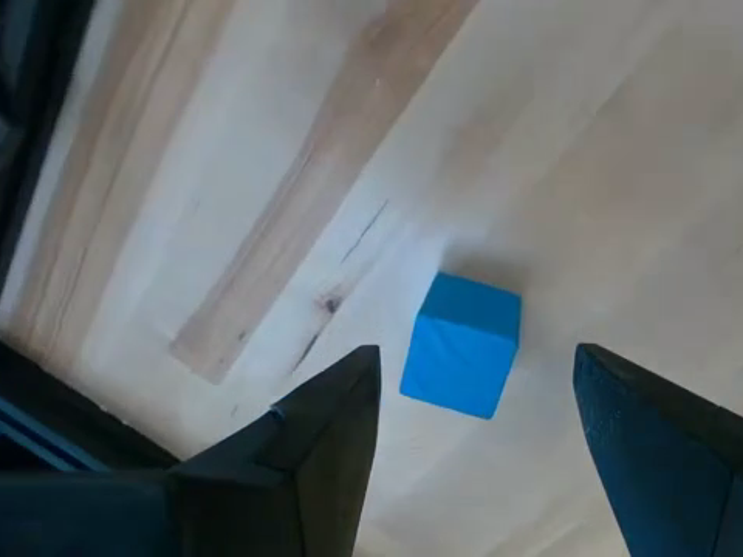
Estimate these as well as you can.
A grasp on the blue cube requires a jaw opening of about 0.029 meters.
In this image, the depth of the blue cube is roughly 0.141 meters.
